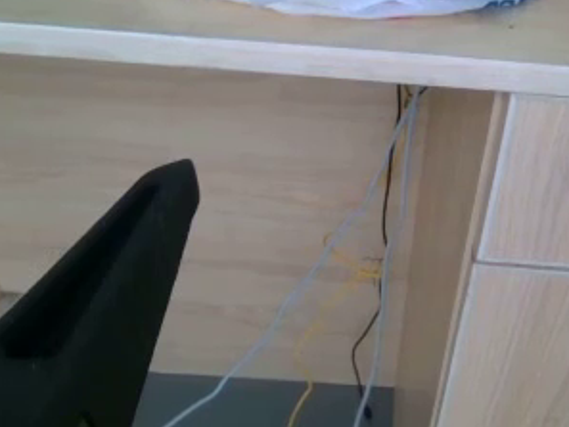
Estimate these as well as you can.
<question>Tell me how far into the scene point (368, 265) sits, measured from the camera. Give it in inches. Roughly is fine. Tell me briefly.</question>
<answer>Seen from the camera, point (368, 265) lies at a depth of 43 inches.</answer>
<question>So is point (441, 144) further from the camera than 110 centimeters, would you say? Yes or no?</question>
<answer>no</answer>
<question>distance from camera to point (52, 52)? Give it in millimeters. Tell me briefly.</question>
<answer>Point (52, 52) lies at roughly 388 millimeters from the camera.</answer>
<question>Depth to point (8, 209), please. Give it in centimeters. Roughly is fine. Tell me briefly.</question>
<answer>From the viewpoint of this photo, point (8, 209) is 118 centimeters away.</answer>
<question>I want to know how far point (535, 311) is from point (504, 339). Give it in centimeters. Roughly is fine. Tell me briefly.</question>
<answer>From point (535, 311) to point (504, 339) it is 4 centimeters.</answer>
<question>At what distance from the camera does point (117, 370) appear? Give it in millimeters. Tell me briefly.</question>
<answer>Point (117, 370) lies at roughly 99 millimeters from the camera.</answer>
